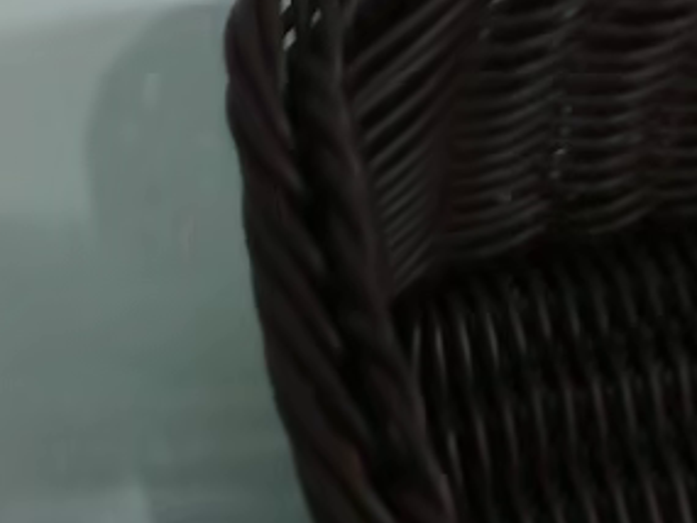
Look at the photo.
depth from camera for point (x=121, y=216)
I'd say 30.3 centimetres.
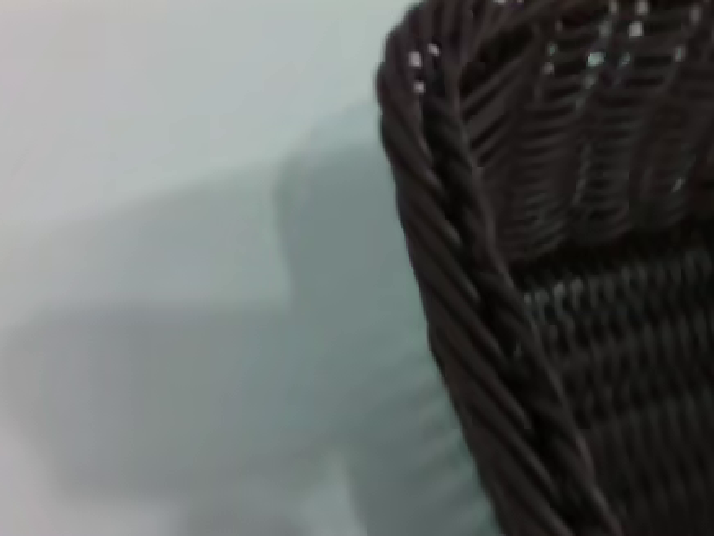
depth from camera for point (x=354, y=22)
I'd say 35.9 centimetres.
